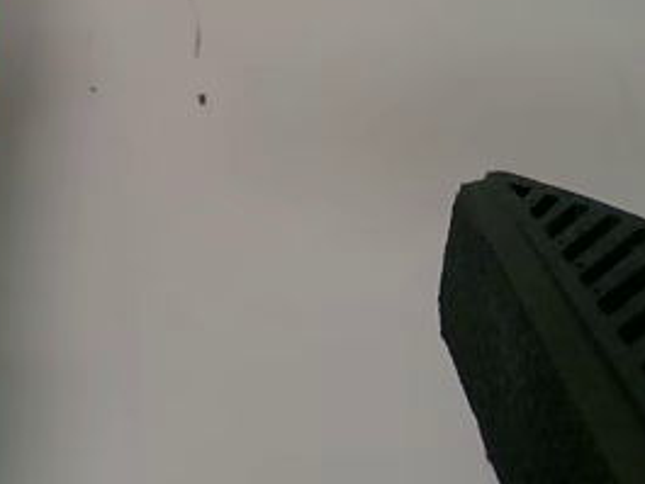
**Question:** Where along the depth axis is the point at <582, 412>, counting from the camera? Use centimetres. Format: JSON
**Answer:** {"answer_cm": 8.6}

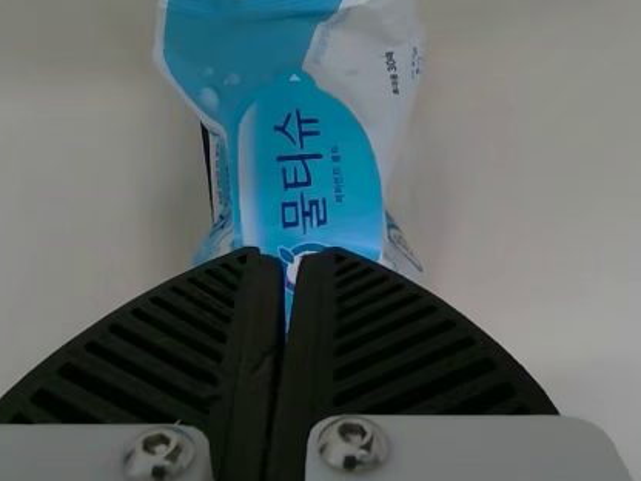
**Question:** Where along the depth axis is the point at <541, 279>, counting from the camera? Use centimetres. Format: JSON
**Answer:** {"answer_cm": 25.0}

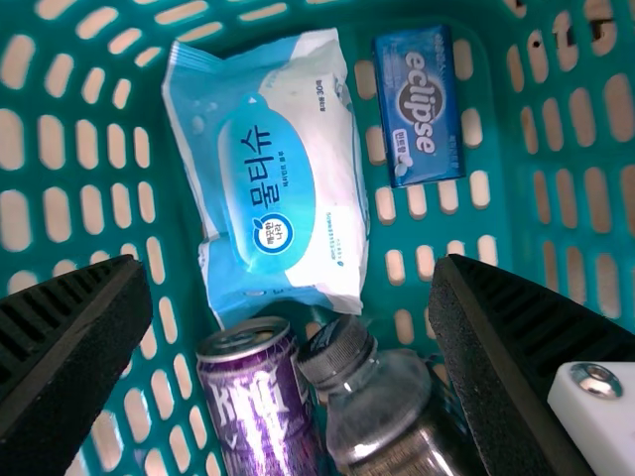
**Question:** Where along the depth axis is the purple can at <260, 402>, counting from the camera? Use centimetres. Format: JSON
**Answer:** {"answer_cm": 19.3}

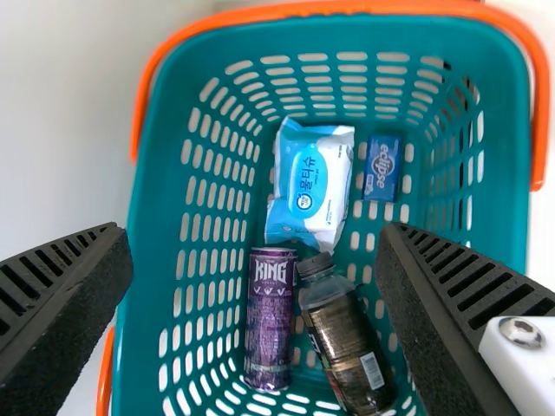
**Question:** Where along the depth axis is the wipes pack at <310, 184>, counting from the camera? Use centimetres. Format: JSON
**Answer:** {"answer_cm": 37.5}

